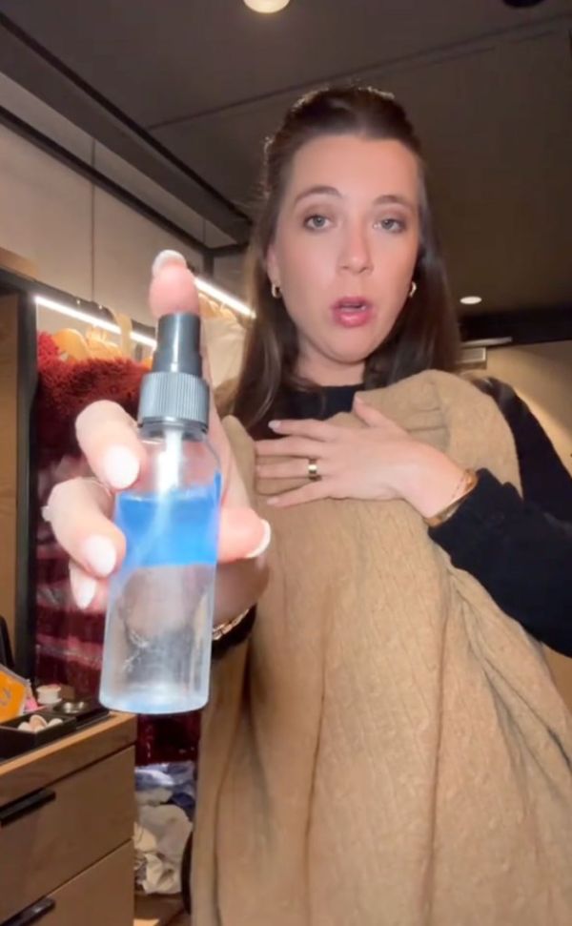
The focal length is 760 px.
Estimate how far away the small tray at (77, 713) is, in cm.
116.6
